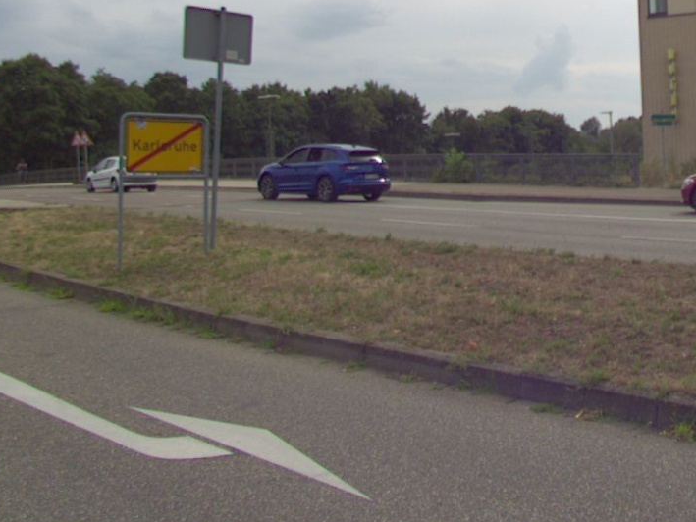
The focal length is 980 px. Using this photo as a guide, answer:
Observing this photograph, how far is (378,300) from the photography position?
8.66m

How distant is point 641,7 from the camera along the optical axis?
49580 millimetres

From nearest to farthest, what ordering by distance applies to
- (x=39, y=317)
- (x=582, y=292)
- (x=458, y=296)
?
(x=582, y=292) < (x=458, y=296) < (x=39, y=317)

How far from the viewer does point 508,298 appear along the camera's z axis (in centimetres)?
815

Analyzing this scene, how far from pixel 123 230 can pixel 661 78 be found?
39.7 meters

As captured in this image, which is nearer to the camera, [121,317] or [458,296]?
[458,296]

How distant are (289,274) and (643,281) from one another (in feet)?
12.6

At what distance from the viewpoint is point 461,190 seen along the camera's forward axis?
32439mm

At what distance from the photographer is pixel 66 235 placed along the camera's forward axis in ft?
53.2

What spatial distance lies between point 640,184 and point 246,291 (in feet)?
75.4

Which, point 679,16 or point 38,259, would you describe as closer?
point 38,259

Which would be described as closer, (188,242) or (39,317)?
(39,317)

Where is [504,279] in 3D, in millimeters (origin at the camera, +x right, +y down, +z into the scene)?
(1440, 171, 8965)

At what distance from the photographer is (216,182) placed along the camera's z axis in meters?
12.1

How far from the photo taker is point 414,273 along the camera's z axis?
975cm

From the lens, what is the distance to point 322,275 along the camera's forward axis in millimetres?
10121

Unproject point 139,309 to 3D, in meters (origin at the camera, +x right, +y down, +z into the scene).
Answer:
(-1.90, 0.42, 9.99)

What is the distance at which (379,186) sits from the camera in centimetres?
2670

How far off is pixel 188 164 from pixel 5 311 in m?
2.56

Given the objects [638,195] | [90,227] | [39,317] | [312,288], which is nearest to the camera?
[312,288]

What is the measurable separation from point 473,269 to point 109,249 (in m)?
6.01

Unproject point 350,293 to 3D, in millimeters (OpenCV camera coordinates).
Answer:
(61, 287, 9116)

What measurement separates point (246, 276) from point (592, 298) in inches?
162
